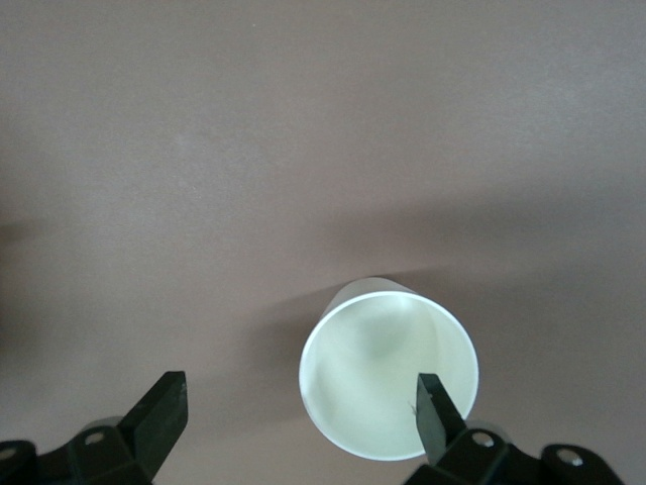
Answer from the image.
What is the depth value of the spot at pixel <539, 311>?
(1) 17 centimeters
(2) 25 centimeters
2
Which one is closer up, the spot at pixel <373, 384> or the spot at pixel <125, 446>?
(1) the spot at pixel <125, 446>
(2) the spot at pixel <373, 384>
1
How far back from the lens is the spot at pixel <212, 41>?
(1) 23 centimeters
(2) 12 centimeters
1
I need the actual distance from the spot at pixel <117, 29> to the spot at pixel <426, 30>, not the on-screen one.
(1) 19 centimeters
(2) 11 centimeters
1
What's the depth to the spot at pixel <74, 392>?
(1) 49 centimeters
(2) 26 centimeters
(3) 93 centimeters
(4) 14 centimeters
2
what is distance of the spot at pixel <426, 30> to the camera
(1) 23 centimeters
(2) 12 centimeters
1
